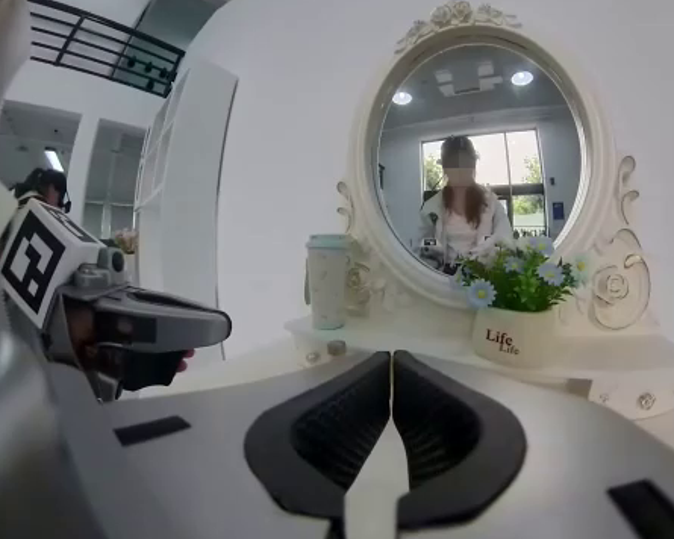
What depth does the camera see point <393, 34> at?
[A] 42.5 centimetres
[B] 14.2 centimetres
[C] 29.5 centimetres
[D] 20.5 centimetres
[A] 42.5 centimetres

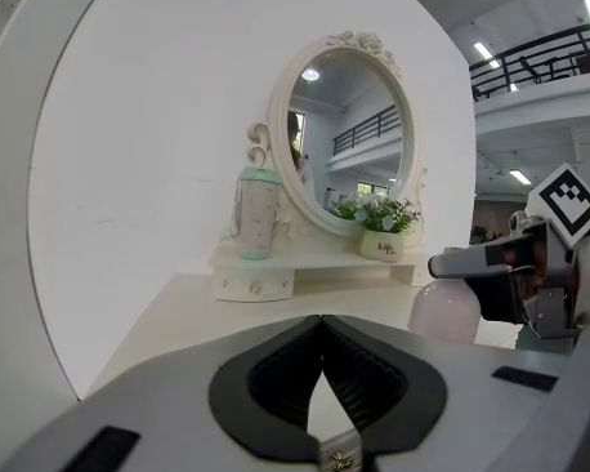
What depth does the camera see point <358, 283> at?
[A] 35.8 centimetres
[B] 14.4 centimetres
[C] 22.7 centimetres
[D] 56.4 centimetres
[D] 56.4 centimetres

